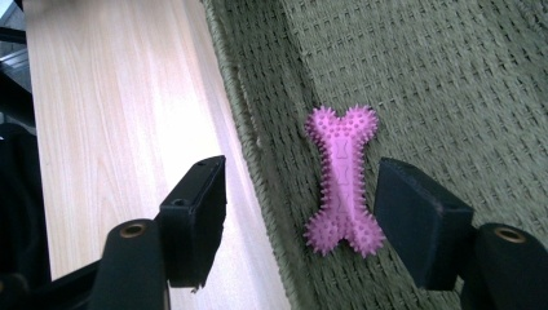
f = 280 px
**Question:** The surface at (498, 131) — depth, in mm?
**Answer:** 230 millimeters

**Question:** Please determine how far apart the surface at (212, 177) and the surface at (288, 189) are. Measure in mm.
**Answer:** 166 millimeters

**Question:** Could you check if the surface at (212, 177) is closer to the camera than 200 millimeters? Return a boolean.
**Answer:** True

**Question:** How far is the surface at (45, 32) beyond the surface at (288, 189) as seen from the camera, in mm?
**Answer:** 97 millimeters

